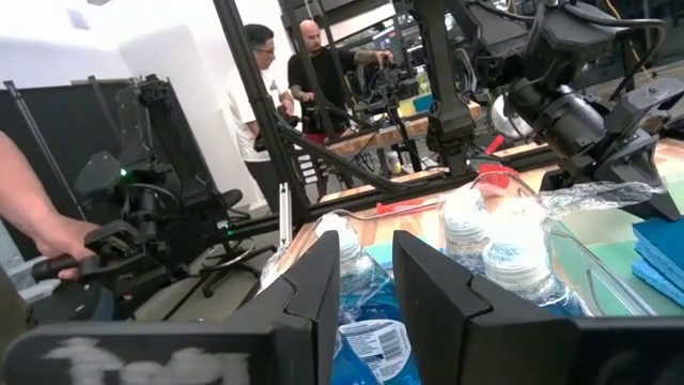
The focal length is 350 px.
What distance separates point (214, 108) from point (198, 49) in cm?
60.0

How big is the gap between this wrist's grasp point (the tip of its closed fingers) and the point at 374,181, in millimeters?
684

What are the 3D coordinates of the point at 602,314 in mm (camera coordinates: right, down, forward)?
(236, 110, 312)

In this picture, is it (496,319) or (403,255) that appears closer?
(496,319)

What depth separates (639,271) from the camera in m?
0.330

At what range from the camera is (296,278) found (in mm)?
74

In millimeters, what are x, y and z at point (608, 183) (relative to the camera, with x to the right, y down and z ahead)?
(266, -10, 342)

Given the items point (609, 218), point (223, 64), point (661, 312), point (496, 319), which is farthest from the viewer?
point (223, 64)

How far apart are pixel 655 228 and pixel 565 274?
9.1cm

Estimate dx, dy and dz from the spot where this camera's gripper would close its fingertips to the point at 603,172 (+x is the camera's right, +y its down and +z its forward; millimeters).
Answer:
(250, -39, 234)

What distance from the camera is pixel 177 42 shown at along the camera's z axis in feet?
11.554

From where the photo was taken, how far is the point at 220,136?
3.767 m

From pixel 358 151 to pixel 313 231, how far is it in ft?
3.703

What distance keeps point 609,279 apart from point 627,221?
0.427 ft

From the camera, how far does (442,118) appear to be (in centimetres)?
65.6

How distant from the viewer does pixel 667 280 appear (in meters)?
0.307

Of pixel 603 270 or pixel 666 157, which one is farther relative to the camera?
pixel 666 157

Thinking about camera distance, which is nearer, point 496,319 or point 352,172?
point 496,319

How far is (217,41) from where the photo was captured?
3.550 m

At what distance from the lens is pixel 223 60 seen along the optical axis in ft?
11.801

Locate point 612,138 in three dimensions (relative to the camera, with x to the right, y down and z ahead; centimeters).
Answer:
(26.0, -5.3, 33.0)

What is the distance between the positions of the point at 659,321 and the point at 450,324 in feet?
0.119

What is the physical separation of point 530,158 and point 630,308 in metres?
0.462

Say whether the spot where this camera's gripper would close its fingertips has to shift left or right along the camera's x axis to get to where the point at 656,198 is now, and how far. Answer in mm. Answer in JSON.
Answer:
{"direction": "right", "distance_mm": 287}

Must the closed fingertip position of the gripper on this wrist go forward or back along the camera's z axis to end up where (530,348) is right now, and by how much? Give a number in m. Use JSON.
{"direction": "back", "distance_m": 0.065}

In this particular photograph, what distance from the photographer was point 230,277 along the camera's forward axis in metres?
2.815

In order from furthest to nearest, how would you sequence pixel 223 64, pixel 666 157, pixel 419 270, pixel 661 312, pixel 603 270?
pixel 223 64 → pixel 666 157 → pixel 603 270 → pixel 661 312 → pixel 419 270
